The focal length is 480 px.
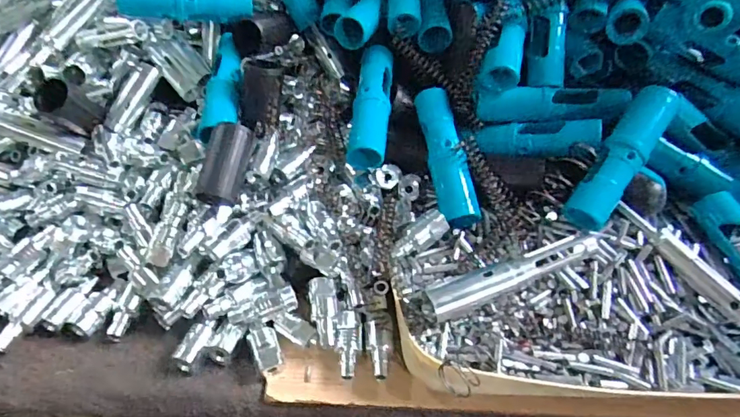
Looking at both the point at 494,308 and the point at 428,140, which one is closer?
the point at 494,308

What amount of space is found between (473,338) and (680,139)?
25.5cm

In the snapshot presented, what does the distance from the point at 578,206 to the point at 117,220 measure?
1.273 ft

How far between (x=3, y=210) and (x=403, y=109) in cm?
37.3

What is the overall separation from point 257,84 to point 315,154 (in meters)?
0.084

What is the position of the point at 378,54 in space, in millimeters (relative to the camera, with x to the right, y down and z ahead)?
(7, -144, 454)

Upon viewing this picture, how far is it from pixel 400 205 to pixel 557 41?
0.202 m

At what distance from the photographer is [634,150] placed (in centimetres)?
38.1

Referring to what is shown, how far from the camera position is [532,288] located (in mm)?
369

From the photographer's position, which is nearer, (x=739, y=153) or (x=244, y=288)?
(x=244, y=288)

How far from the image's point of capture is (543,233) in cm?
38.6

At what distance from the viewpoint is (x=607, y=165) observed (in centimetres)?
37.9

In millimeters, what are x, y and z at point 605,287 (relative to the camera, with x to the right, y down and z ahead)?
(169, 57, 365)

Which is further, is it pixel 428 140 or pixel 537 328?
pixel 428 140

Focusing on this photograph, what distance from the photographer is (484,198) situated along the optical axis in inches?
15.89

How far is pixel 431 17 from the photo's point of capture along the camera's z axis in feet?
1.484

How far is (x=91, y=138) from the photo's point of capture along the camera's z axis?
431 mm

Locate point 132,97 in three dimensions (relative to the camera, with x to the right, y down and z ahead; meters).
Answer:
(-0.229, -0.107, 0.449)

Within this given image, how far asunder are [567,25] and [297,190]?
0.934ft

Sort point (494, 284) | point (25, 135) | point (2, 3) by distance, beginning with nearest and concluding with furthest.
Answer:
point (494, 284), point (25, 135), point (2, 3)

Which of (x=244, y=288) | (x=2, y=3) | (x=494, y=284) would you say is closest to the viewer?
(x=494, y=284)

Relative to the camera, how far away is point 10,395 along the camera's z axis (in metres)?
0.337

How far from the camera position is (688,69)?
435mm
